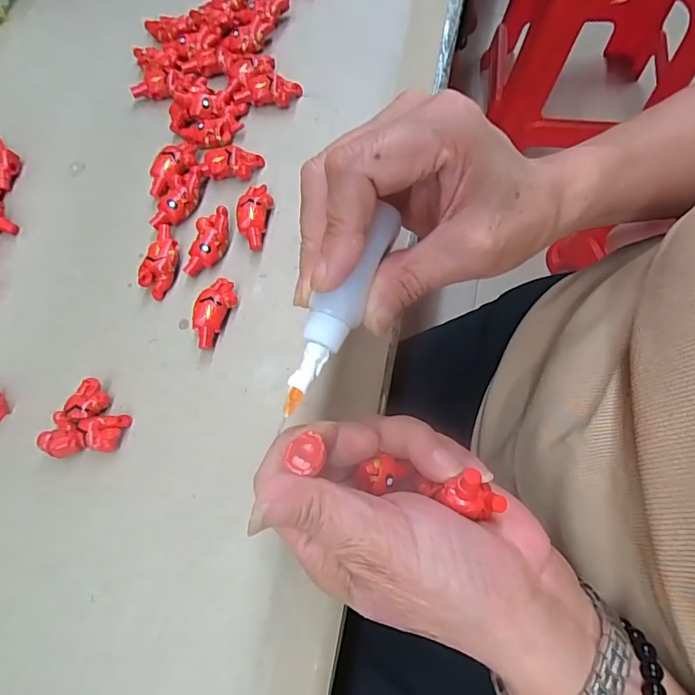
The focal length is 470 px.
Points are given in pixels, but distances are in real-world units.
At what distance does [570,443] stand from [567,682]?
11.5 cm

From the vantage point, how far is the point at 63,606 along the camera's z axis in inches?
8.63

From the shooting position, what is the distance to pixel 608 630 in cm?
18.0

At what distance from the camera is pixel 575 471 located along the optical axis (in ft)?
0.802

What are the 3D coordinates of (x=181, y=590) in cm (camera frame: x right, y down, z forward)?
(-7.8, 11.5, 22.2)

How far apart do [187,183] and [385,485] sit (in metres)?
0.211

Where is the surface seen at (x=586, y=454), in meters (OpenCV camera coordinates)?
(0.123, 0.055, 0.242)

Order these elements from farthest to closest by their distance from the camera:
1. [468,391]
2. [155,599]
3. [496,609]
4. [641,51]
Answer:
[641,51] → [468,391] → [155,599] → [496,609]

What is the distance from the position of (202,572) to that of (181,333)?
125mm

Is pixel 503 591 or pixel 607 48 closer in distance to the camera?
pixel 503 591

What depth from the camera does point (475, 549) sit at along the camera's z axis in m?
0.167

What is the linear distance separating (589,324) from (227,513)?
0.232 metres

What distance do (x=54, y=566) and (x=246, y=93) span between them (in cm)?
28.9

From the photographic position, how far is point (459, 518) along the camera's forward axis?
0.174m

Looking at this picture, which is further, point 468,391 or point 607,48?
point 607,48

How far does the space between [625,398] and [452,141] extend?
0.158 meters

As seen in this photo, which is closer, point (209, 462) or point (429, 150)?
point (429, 150)

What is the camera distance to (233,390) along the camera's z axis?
25.1cm

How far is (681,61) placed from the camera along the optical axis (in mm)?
845

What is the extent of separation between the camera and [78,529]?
0.761 feet

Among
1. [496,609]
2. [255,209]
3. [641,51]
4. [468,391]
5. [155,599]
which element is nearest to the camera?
[496,609]

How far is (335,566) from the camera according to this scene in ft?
0.578

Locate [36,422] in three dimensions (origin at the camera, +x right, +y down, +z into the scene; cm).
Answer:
(-16.6, 4.0, 25.0)
